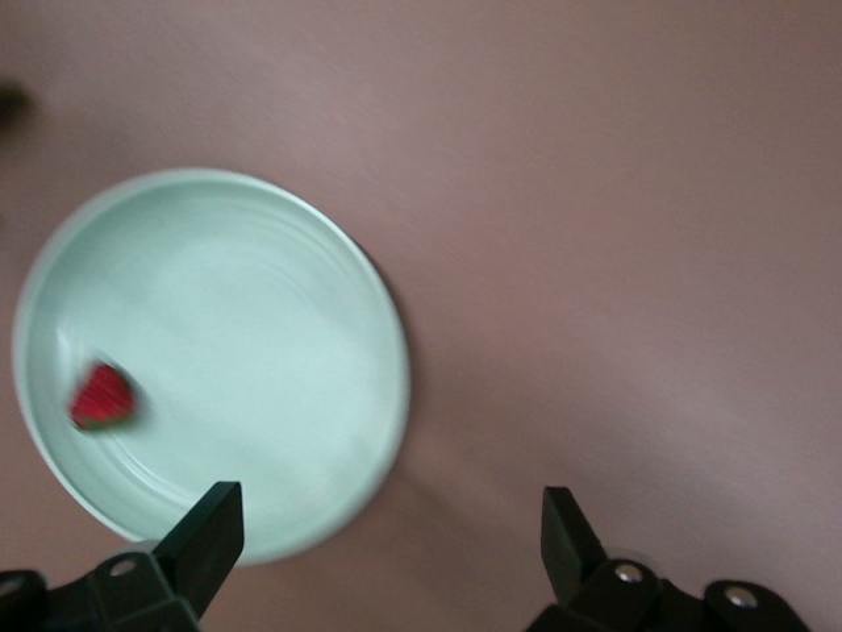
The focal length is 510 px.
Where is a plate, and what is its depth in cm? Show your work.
Position in the image: (265, 331)
Opposite edges: (14, 319), (409, 406)
Apparent size = sqrt((409 - 14)^2 + (406 - 319)^2) = 404 px
Actual size: about 20.2 cm
Distance from the camera = focal length * actual size / apparent size = 510 * 20.2 / 404 = 25.5 cm
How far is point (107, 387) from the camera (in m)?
0.27
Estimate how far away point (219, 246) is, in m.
0.27
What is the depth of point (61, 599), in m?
0.10
